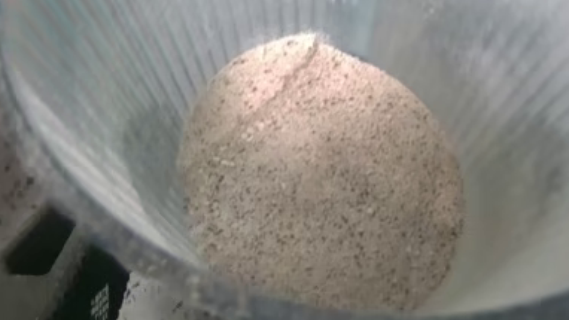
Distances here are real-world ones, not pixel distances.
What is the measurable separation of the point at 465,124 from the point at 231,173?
7.6 cm

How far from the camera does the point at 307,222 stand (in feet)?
0.482

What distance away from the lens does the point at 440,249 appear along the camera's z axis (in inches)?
5.65

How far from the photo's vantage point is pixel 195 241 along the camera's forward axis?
144mm

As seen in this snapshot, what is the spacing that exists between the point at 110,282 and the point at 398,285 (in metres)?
0.082

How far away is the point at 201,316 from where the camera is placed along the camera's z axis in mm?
139

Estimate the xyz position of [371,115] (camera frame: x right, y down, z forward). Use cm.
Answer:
(2.9, -1.5, 16.1)

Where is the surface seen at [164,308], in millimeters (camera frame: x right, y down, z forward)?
(-34, 43, 140)

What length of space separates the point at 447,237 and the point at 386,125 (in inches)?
1.61

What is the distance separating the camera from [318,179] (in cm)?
15.2

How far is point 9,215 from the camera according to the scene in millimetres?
153

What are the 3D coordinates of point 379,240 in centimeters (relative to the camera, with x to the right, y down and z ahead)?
(2.8, 2.4, 14.5)

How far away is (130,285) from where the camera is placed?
142mm

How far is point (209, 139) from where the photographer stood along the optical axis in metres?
0.157

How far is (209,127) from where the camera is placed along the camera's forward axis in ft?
0.519

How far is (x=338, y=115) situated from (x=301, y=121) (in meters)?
0.013

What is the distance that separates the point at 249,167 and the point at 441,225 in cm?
6.2

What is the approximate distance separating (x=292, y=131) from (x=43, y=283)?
9.5 centimetres
